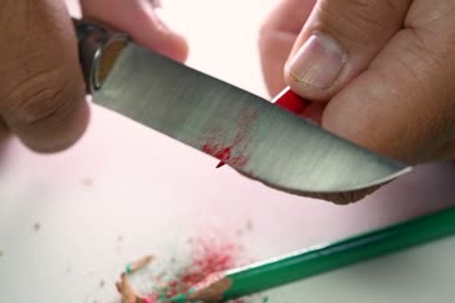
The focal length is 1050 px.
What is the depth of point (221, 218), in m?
0.353
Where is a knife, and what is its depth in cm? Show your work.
Position in the image: (222, 119)
Edges: (80, 55), (389, 180)
Size in the image = √((389 - 80)² + (180 - 55)²) = 333 px
Physical size ≈ 9.3 cm
Distance from the camera = focal length · physical size / size in the image = 1050 · 9.3 / 333 = 29.3 cm
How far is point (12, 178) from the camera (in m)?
0.368
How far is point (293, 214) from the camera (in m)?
0.354
